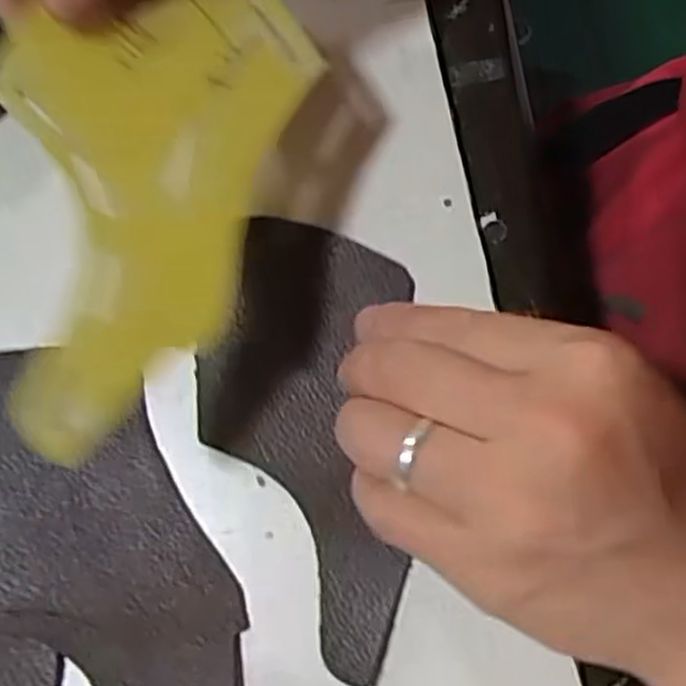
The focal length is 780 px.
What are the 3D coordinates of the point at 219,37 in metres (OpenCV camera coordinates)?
(-0.034, -0.085, 0.223)

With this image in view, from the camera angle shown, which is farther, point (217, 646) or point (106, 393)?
point (217, 646)

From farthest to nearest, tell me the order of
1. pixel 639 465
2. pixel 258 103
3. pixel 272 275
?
1. pixel 272 275
2. pixel 258 103
3. pixel 639 465

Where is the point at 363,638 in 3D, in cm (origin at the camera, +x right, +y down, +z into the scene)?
(0.6, 9.1, 23.9)

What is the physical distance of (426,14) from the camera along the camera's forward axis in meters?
0.285

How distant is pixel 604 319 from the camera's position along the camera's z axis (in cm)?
34.0

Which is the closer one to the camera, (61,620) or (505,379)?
(505,379)

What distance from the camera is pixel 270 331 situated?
0.260 metres

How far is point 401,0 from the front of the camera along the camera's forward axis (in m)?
0.286

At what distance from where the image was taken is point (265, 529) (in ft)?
0.826

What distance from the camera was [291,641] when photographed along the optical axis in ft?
0.799

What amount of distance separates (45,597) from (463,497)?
138mm

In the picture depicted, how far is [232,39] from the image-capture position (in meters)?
0.224

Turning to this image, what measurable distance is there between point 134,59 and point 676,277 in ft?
0.739

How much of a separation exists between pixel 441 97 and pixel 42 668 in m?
0.228

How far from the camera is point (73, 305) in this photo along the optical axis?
19.9 cm

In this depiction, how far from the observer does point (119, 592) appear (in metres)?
0.244

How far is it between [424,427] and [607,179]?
23.7cm

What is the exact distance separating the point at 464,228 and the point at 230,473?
0.115 m

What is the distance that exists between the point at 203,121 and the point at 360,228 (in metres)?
0.071

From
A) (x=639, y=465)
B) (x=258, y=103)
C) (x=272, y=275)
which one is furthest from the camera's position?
(x=272, y=275)

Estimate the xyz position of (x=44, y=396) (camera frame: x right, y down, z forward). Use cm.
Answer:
(-7.2, 1.3, 19.3)

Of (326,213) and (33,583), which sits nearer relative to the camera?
(33,583)
